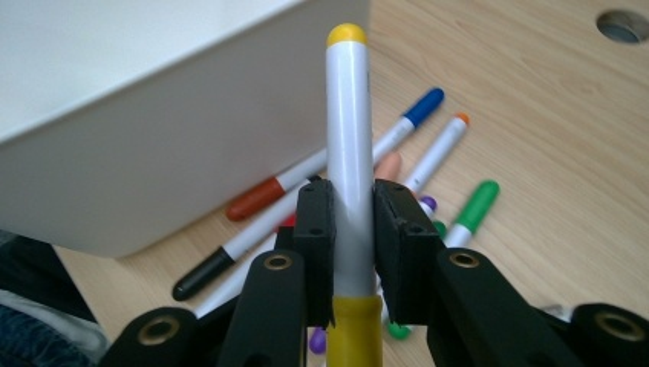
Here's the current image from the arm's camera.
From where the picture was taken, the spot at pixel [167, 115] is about 15 cm away.
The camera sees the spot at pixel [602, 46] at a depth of 31 cm.
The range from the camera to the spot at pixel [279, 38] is 15 cm.
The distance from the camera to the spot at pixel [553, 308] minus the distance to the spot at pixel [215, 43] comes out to 9 cm.
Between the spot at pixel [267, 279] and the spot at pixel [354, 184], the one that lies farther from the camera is the spot at pixel [354, 184].
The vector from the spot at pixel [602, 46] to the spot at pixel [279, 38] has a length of 33 cm.
